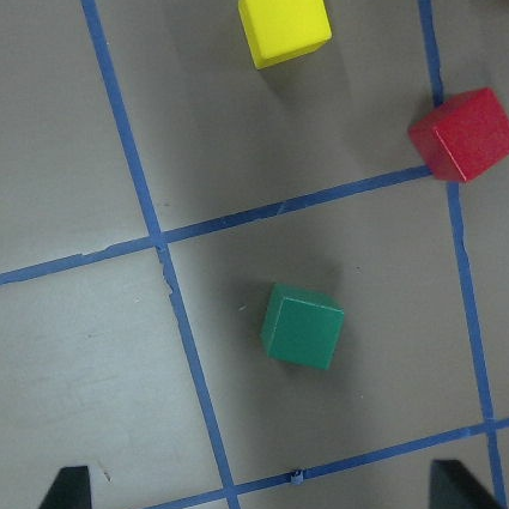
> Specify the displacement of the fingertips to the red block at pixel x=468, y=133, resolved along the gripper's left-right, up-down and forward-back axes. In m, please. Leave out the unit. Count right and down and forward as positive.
(+0.165, -0.131, +0.247)
